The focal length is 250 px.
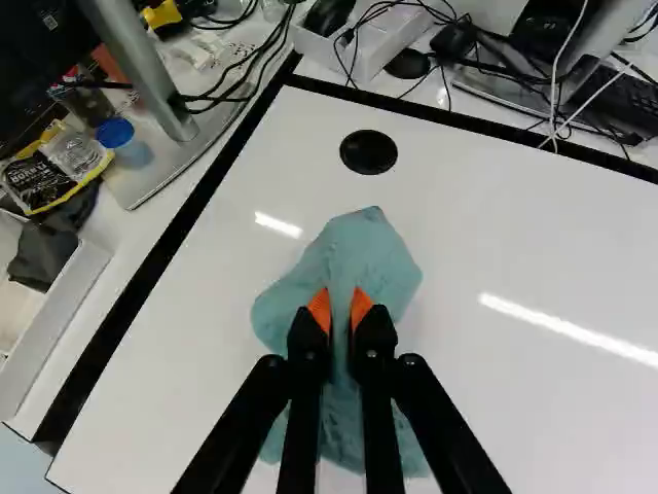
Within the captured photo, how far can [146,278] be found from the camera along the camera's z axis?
0.341 meters

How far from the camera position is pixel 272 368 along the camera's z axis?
0.120 m

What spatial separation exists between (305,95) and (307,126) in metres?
0.071

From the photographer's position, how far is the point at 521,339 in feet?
0.879

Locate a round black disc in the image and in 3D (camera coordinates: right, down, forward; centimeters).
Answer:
(368, 151), at (4.7, -15.7, 36.8)

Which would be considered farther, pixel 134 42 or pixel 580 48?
pixel 580 48

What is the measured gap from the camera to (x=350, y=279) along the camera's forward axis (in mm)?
157

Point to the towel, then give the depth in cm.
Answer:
[360, 257], 17.0 cm

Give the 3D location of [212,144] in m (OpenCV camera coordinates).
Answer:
(-0.217, -0.194, 0.425)

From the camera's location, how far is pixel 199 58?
49.7 cm

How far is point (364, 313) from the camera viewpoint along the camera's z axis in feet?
0.453

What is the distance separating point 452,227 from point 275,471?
0.325 meters

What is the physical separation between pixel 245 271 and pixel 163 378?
0.439 ft

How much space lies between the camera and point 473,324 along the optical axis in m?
0.273

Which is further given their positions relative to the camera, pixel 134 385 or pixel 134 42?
pixel 134 42

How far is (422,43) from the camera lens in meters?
0.455

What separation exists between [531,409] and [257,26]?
838 mm

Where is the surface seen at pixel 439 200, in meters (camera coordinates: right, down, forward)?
(0.141, -0.077, 0.338)

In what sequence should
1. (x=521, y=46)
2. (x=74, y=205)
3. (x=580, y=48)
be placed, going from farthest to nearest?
(x=521, y=46)
(x=74, y=205)
(x=580, y=48)
